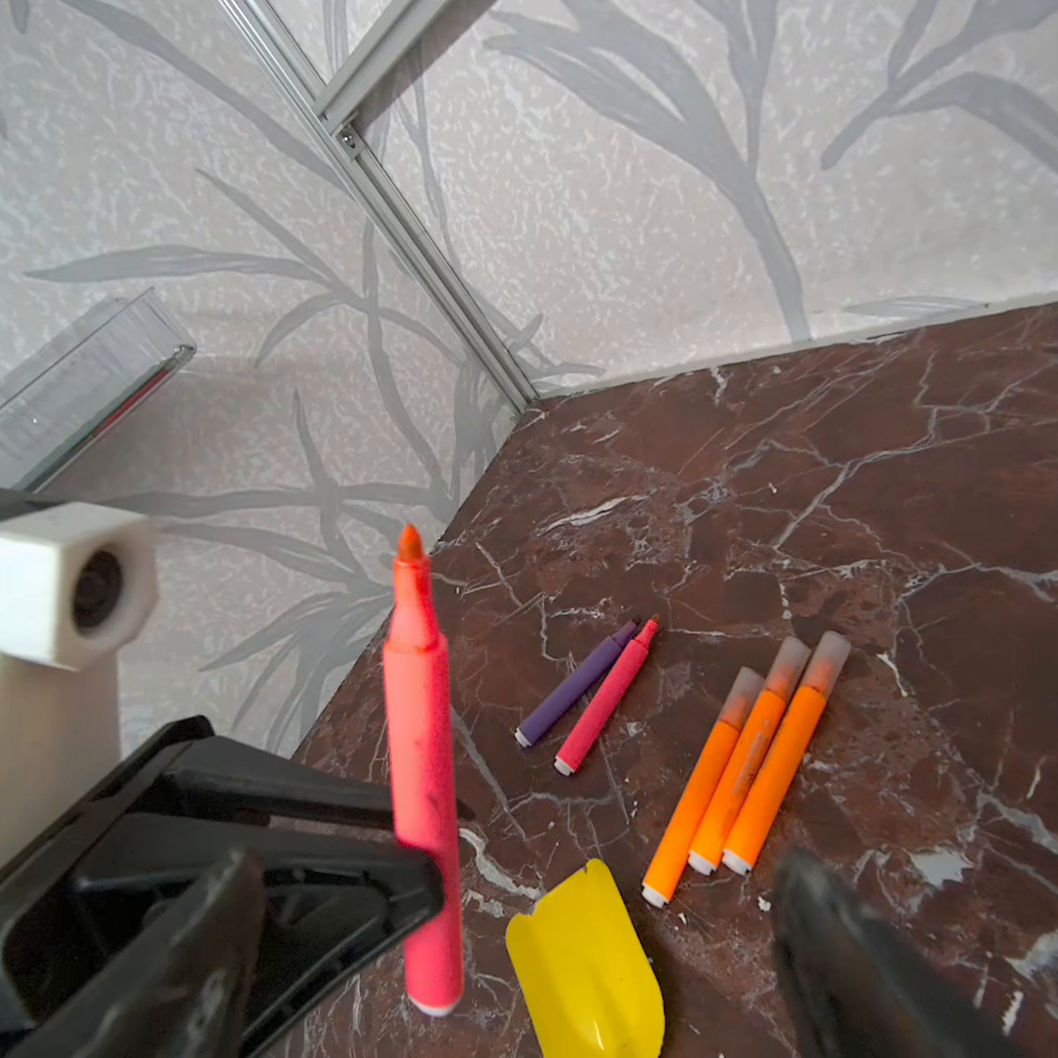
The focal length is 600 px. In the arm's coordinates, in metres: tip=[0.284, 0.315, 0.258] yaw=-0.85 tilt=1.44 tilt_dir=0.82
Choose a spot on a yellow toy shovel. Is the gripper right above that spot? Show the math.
Yellow toy shovel: pixel (587, 962)
Where the gripper would land: below the image
Gap right in the image ≈ -0.114 m
Gap up in the image ≈ 0.081 m
Image right, in the arm's axes = (cos(yaw), sin(yaw)) = (cos(-0.85), sin(-0.85)) = (0.660, -0.751)
Image up, in the arm's axes = (-sin(yaw), cos(yaw)) = (0.751, 0.660)
Move = gap right × image right + gap up × image up = -0.114 × (0.660, -0.751) + 0.081 × (0.751, 0.660) = (-0.014, 0.139) m
Target = tip + move = (0.284, 0.315) + (-0.014, 0.139) = (0.270, 0.454) m
Distance to move = √((-0.014)² + 0.139²) = 0.140 m
Lined up (within 0.02 m)? 0.140 ≥ 0.02, so no
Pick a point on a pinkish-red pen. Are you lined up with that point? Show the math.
Pinkish-red pen: pixel (422, 778)
Where the gripper would land: below the image
Gap right in the image ≈ -0.033 m
Gap up in the image ≈ 0.035 m
Image right, in the arm's axes = (cos(yaw), sin(yaw)) = (cos(-0.85), sin(-0.85)) = (0.660, -0.751)
Image up, in the arm's axes = (-sin(yaw), cos(yaw)) = (0.751, 0.660)
Move = gap right × image right + gap up × image up = -0.033 × (0.660, -0.751) + 0.035 × (0.751, 0.660) = (0.005, 0.048) m
Target = tip + move = (0.284, 0.315) + (0.005, 0.048) = (0.289, 0.363) m
Distance to move = √(0.005² + 0.048²) = 0.048 m
Lined up (within 0.02 m)? 0.048 ≥ 0.02, so no
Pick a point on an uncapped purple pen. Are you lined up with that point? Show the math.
Uncapped purple pen: pixel (578, 686)
Where the gripper would land: below the image
Gap right in the image ≈ -0.099 m
Gap up in the image ≈ 0.244 m
Image right, in the arm's axes = (cos(yaw), sin(yaw)) = (cos(-0.85), sin(-0.85)) = (0.660, -0.751)
Image up, in the arm's axes = (-sin(yaw), cos(yaw)) = (0.751, 0.660)
Move = gap right × image right + gap up × image up = -0.099 × (0.660, -0.751) + 0.244 × (0.751, 0.660) = (0.118, 0.235) m
Target = tip + move = (0.284, 0.315) + (0.118, 0.235) = (0.402, 0.550) m
Distance to move = √(0.118² + 0.235²) = 0.263 m
Lined up (within 0.02 m)? 0.263 ≥ 0.02, so no
